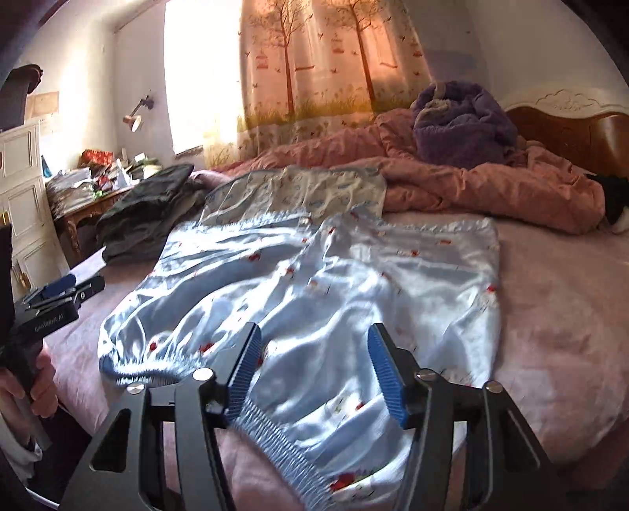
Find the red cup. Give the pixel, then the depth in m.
The camera can't see the red cup from here.
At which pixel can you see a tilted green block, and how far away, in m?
This image doesn't seem to have a tilted green block in it.
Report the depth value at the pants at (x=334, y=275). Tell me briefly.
I'd say 0.247m.
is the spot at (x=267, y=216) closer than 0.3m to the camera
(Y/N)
N
